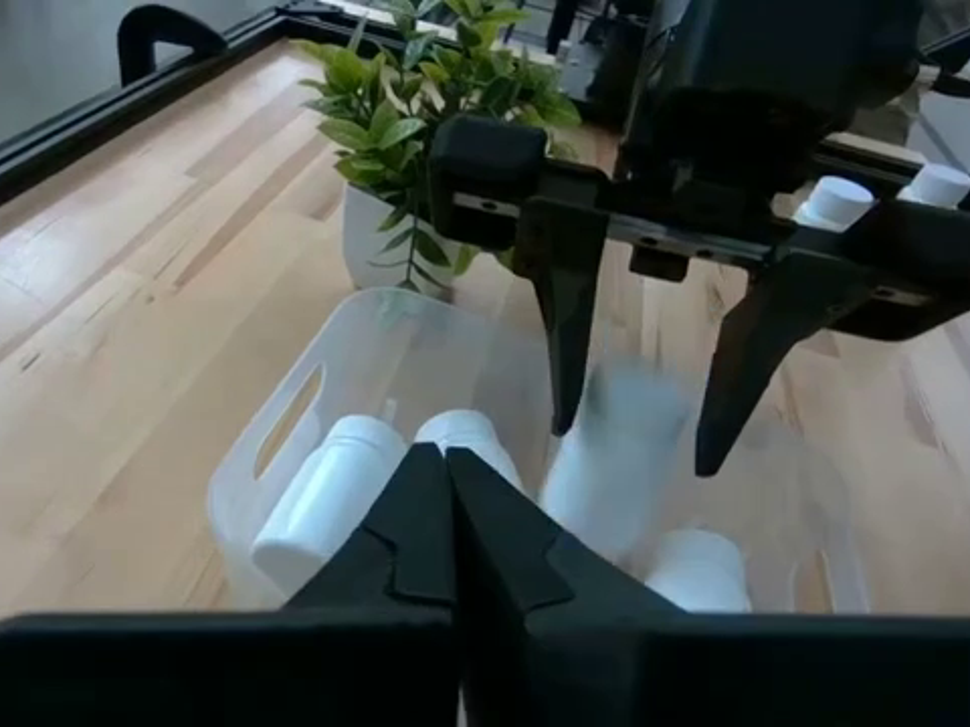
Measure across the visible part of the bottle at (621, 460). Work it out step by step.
Real span ≈ 4.2 cm
Opposite edges: (565, 437), (667, 480)
Span in pixels = √((667 − 565)² + (480 − 437)²) = 111 px
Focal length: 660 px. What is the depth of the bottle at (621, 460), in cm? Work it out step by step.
Depth = focal length × real span / span in pixels = 660 × 4.2 / 111 = 25.0 cm
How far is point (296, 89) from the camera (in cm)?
61.1
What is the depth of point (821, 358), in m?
0.425
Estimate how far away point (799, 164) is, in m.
0.213
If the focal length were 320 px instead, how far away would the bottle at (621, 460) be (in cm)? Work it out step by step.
Depth = focal length × real span / span in pixels = 320 × 4.2 / 111 = 12.1 cm
